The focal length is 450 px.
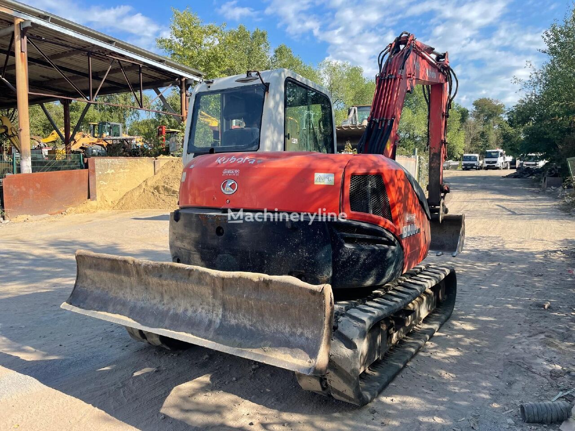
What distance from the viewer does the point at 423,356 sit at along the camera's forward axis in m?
4.13

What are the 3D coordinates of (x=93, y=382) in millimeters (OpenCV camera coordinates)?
(-1590, 1370, 3652)

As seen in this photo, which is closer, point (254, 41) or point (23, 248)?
point (23, 248)

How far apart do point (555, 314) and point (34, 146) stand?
2664cm

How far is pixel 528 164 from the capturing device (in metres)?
41.6

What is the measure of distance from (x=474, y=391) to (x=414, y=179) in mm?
1906

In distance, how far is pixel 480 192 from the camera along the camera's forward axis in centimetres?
2139

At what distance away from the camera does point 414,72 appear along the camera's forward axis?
18.4 ft

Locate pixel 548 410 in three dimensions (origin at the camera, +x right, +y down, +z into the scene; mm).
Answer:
(1767, 1323, 3023)

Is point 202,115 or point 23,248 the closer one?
point 202,115

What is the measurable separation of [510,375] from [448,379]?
20.6 inches

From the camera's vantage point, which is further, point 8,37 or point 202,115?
point 8,37

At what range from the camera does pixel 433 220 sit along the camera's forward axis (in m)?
6.46

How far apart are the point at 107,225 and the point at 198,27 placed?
20.4 m

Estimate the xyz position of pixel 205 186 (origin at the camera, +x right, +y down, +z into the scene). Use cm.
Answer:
(-68, -24, 370)

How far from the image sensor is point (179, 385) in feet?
11.8

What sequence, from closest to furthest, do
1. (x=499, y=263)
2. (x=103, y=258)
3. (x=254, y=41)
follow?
(x=103, y=258)
(x=499, y=263)
(x=254, y=41)

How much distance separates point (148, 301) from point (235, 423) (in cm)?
114

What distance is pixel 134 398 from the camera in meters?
3.39

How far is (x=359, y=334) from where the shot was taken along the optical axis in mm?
2945

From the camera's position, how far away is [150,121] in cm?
4156

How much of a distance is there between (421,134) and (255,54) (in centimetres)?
1758

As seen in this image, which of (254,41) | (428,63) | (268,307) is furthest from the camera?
(254,41)
